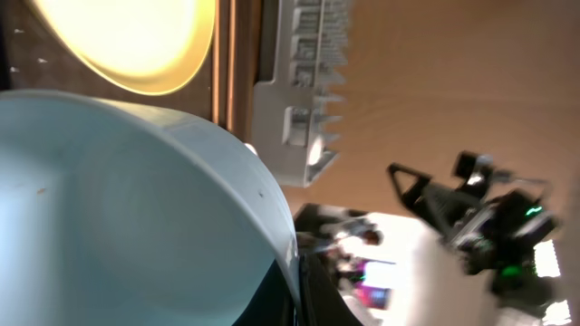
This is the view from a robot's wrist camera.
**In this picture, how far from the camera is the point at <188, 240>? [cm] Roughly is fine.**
14 centimeters.

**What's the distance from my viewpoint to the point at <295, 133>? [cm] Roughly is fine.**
Estimated at 48 centimeters.

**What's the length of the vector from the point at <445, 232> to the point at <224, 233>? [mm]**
About 336 millimeters, straight-line.

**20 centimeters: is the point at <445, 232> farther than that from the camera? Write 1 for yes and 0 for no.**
1

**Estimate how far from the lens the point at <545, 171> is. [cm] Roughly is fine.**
Roughly 87 centimeters.

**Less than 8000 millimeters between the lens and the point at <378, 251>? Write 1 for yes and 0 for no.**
1

